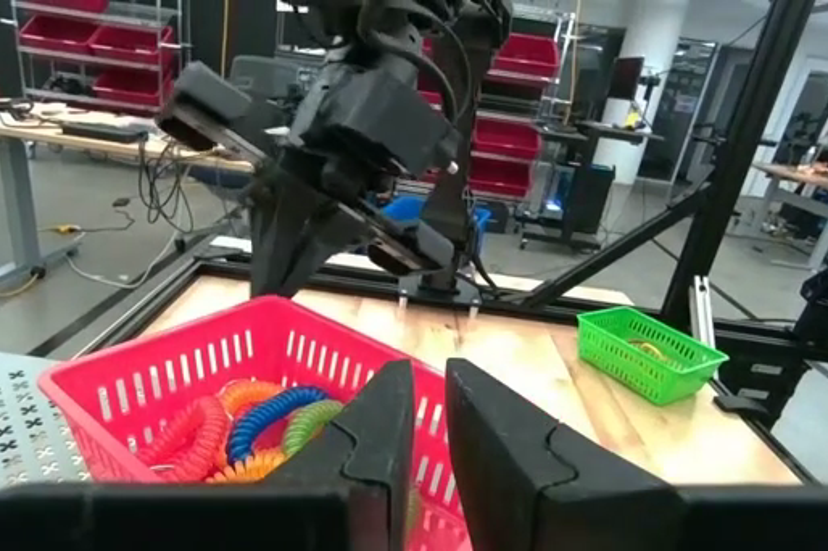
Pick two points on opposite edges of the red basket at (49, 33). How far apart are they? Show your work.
Real size: about 50.7 cm
Edges: (24, 28), (89, 39)
Size in pixels = sqrt((89 - 24)^2 + (39 - 28)^2) = 66 px
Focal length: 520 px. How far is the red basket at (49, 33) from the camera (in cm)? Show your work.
Distance from the camera = focal length * real size / size in pixels = 520 * 50.7 / 66 = 399.5 cm
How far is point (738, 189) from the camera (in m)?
0.70
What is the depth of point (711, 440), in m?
0.56
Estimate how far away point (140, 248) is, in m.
2.98
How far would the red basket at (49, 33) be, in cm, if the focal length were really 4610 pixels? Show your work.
Distance from the camera = focal length * real size / size in pixels = 4610 * 50.7 / 66 = 3541.3 cm
